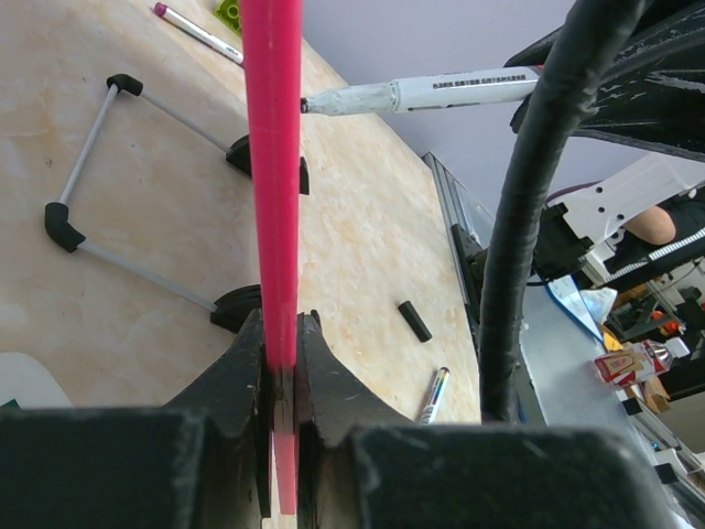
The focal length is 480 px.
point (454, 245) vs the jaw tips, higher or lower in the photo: higher
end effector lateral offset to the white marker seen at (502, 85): 7.1cm right
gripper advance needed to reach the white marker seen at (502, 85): 6.2cm
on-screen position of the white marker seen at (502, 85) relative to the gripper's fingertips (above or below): above
